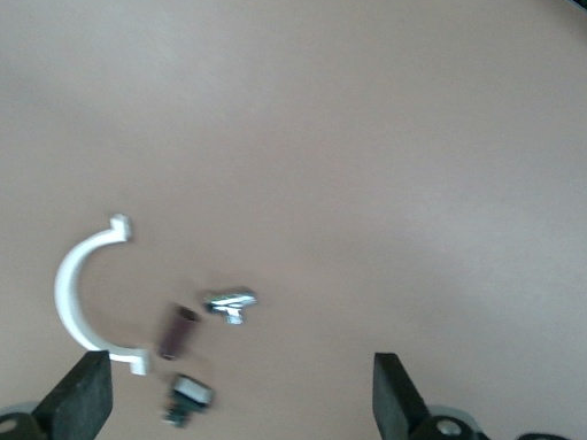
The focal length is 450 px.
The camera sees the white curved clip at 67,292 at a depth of 534 mm.
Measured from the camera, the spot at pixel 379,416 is 144 mm away.
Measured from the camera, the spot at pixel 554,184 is 545 mm away.
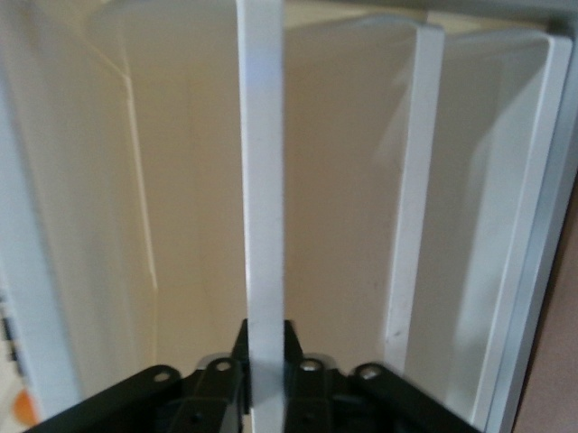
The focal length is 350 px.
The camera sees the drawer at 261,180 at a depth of 101 mm.
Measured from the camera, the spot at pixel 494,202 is 182 mm away.
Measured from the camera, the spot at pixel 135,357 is 226 mm away.
